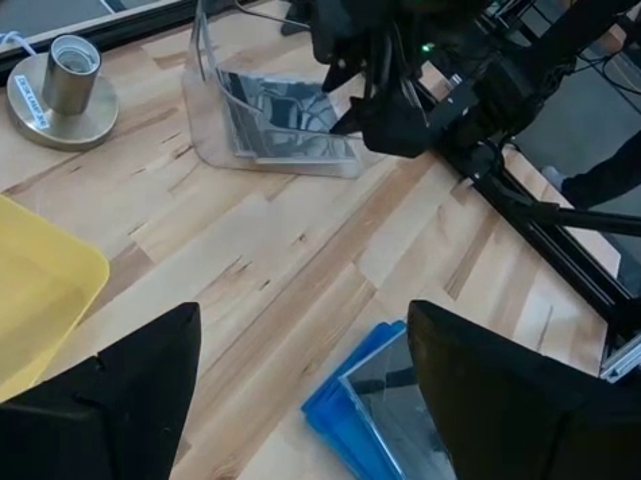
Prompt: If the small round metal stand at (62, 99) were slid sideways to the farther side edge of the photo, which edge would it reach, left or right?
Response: Right

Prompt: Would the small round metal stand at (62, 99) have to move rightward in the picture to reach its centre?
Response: Yes

